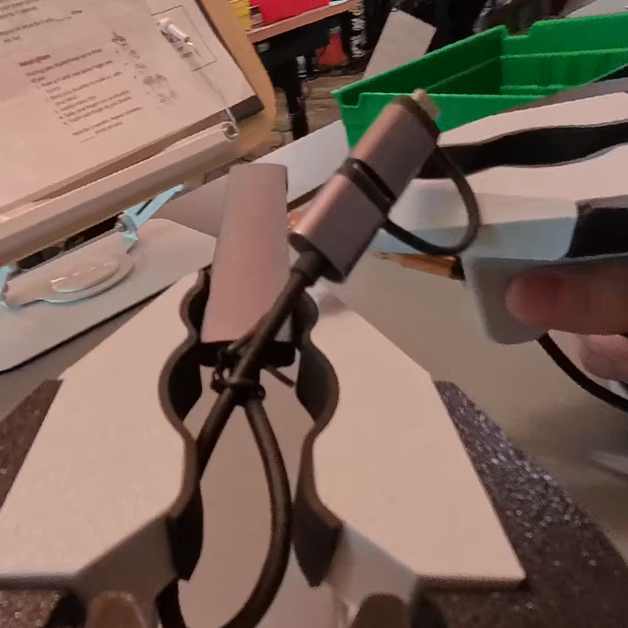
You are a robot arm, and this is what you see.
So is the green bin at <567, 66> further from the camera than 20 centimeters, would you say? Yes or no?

yes

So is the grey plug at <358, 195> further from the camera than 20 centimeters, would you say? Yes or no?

no

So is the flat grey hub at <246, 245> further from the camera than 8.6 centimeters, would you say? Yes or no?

yes

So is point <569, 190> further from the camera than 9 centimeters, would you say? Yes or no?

yes

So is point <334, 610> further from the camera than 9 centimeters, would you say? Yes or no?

yes

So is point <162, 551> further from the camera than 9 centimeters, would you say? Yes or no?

no

